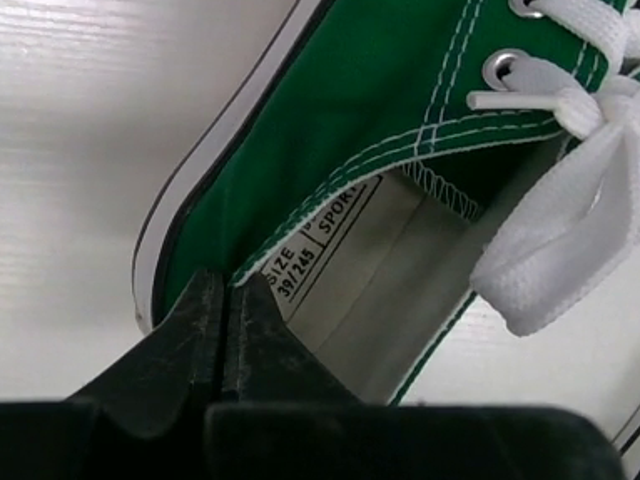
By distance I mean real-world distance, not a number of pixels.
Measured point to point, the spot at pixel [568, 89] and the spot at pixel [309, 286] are 8.7 cm apart.
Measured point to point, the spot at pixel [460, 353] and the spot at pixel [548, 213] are 18.1 cm apart.
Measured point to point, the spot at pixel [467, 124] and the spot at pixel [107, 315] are 16.9 cm apart.
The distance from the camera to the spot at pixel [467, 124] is 14.8 cm.
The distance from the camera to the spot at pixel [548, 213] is 13.5 cm.
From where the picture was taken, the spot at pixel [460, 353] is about 30.5 cm away.
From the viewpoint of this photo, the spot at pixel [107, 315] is 25.6 cm away.
